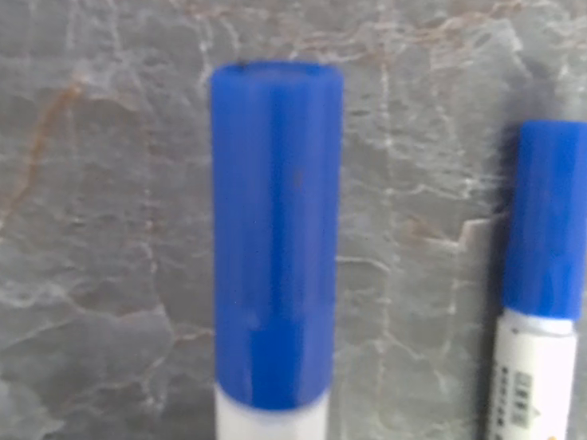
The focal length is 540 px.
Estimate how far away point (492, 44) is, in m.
0.10
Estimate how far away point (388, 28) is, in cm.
9.9
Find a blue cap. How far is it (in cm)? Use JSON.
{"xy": [553, 188], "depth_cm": 9.8}
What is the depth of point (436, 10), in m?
0.10
